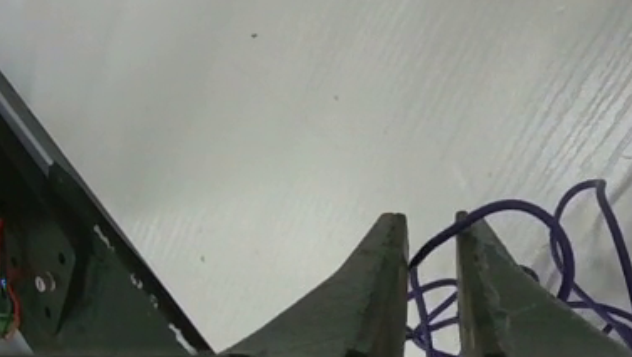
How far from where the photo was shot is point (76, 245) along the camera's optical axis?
38.5 cm

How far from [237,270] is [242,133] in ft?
0.191

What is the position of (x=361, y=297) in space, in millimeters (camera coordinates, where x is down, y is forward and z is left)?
(16, 98, -6)

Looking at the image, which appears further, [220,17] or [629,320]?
[220,17]

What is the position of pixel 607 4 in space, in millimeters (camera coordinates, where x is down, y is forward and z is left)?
(-45, 175, -75)

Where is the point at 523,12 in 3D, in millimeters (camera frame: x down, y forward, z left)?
(-46, 193, -58)

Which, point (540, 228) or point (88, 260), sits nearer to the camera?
point (540, 228)

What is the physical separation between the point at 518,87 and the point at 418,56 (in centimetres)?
3.7

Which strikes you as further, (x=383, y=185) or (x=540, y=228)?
(x=383, y=185)

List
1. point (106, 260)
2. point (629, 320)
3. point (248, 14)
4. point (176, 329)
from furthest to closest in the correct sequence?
1. point (106, 260)
2. point (176, 329)
3. point (248, 14)
4. point (629, 320)

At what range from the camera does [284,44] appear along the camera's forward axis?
0.264 m

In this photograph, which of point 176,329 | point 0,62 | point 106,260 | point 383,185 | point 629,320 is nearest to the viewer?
point 629,320

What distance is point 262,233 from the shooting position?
0.292 meters

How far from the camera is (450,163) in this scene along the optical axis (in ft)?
0.723

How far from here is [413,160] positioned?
230 mm

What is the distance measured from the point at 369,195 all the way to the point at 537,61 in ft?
0.258

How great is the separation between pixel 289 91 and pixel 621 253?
0.133 meters

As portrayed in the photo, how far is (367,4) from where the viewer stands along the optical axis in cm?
23.3

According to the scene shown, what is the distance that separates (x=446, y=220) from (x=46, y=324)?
27.6 centimetres

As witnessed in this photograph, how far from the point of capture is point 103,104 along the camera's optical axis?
1.179ft

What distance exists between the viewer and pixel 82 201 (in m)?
0.391

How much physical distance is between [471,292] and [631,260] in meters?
0.104

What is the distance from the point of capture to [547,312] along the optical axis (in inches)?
3.52
